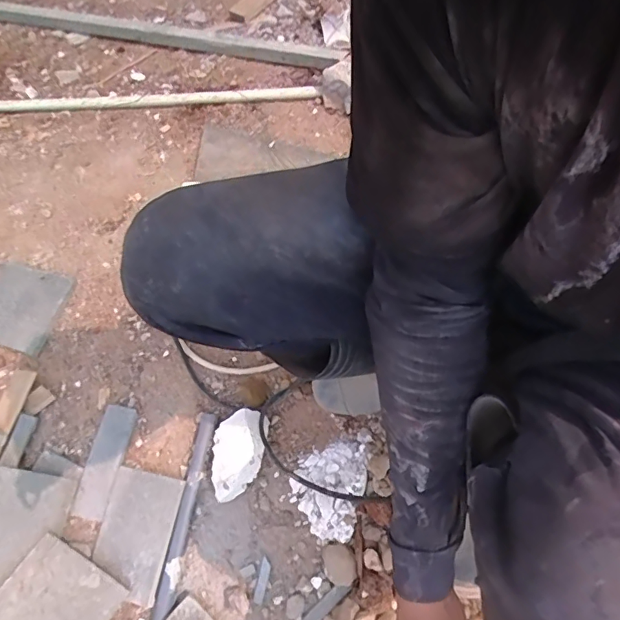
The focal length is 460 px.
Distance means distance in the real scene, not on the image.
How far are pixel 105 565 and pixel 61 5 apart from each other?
4.289ft

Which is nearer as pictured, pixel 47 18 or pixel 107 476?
pixel 107 476

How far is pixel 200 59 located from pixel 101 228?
0.480 meters

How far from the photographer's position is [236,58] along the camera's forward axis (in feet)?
3.406

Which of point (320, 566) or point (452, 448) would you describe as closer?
point (452, 448)

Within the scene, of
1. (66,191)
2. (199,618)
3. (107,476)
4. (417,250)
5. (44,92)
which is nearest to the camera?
(417,250)

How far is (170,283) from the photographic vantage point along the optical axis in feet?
1.033

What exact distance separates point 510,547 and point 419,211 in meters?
0.165

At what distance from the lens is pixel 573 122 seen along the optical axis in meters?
0.175

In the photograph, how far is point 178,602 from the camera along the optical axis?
59.3 cm

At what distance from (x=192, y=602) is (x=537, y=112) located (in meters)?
0.643

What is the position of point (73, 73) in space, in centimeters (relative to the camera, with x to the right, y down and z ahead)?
(-55.5, -55.5, 108.6)

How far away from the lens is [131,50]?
1.123 meters

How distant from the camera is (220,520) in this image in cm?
63.1

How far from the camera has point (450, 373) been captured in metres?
0.345

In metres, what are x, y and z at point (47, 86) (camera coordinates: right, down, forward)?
(-0.606, -0.516, 1.069)

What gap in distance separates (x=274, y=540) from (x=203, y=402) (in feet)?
0.707

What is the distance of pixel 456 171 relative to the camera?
223mm

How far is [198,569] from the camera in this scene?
2.004 feet

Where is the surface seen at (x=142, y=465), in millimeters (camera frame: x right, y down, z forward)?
(-239, 222, 661)

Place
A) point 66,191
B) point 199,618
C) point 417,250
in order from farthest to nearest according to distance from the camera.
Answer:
point 66,191, point 199,618, point 417,250

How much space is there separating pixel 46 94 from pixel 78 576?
0.996 metres
